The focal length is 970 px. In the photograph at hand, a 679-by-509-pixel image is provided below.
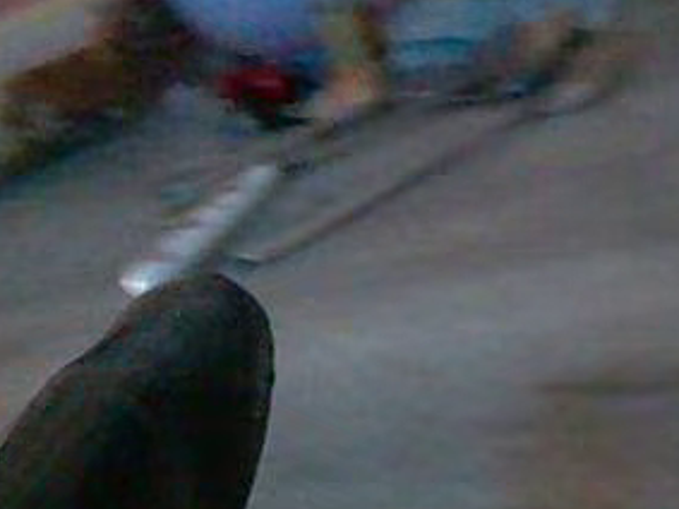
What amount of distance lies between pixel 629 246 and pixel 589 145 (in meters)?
0.076

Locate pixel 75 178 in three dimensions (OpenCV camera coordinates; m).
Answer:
(-0.124, -0.036, 0.494)

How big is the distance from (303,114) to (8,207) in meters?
0.151

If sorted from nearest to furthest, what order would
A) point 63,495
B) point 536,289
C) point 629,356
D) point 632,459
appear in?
point 63,495 → point 632,459 → point 629,356 → point 536,289

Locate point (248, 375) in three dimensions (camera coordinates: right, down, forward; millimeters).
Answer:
(-8, 11, 94)

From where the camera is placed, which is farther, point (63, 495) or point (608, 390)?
point (608, 390)

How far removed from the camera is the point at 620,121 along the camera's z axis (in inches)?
13.60

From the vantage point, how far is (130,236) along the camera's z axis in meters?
0.423

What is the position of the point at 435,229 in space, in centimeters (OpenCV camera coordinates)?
(3.3, -0.9, 32.9)

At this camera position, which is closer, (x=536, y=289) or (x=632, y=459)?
(x=632, y=459)

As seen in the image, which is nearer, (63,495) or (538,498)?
(63,495)

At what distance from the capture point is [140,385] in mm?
78

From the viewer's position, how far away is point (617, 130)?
0.339 m

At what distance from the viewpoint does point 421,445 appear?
0.232m

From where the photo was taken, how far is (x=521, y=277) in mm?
281

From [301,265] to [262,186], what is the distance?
70mm

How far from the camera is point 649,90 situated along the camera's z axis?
0.356m

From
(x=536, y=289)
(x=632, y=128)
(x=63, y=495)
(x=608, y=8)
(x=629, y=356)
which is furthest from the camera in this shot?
(x=608, y=8)

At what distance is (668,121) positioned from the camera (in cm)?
33.1

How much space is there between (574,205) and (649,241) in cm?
4.0

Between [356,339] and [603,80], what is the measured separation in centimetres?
16.6

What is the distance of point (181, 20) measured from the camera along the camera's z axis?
53.7cm

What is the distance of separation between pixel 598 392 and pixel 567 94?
0.603 feet
